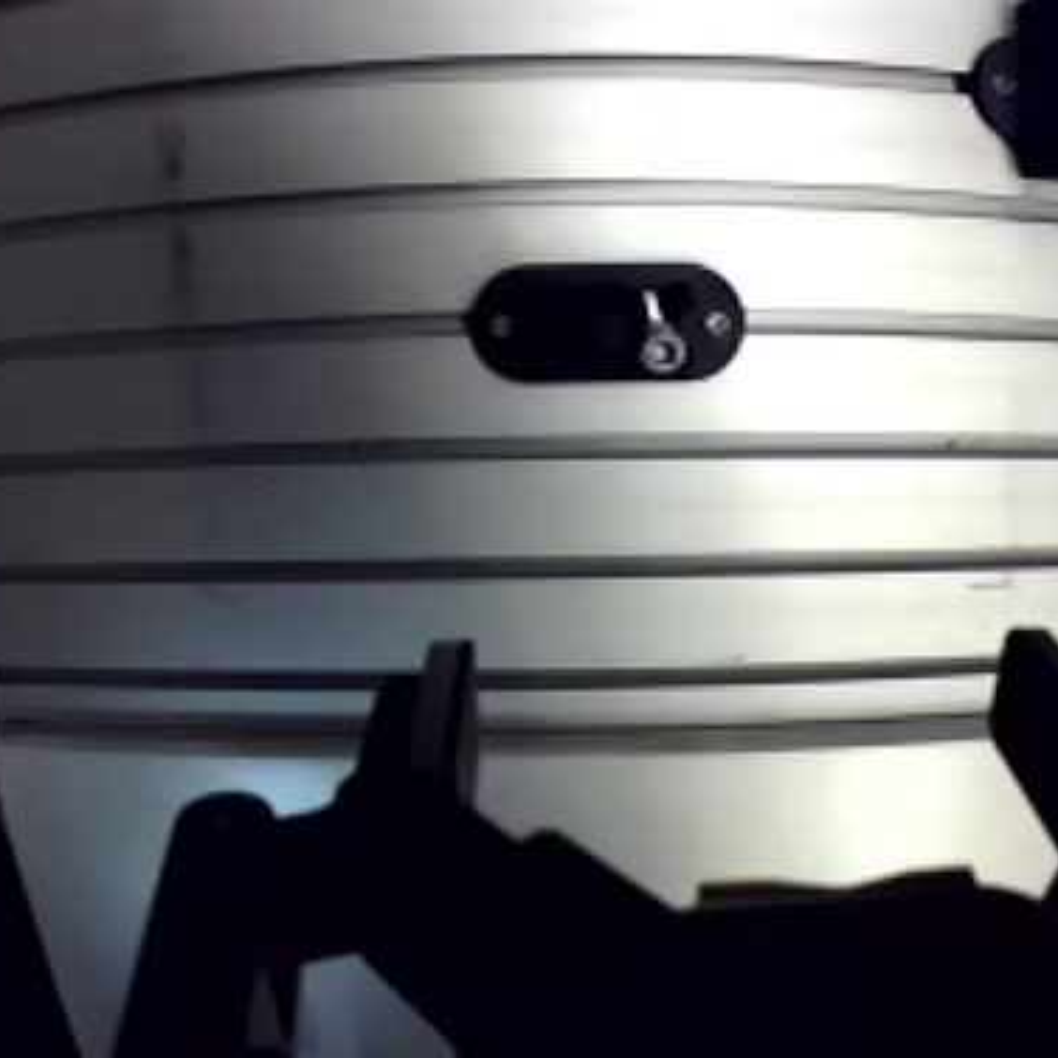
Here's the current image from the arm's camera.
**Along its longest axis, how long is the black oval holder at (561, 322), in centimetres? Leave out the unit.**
10.6

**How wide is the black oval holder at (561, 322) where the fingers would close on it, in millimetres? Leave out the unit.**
45

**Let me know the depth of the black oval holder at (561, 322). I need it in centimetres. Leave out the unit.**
39.7

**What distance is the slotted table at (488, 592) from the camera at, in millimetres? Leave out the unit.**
445

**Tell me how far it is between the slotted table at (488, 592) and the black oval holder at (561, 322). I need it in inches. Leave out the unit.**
4.6

